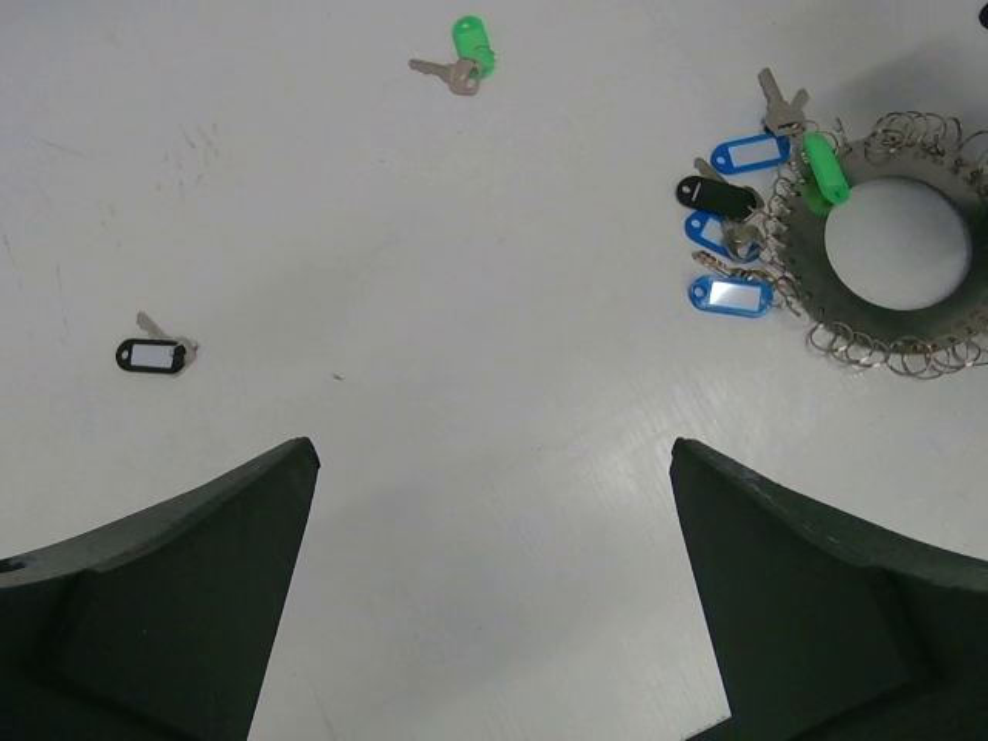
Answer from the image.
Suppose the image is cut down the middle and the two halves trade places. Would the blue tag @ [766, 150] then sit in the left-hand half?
yes

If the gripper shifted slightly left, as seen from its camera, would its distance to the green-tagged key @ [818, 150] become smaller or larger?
larger

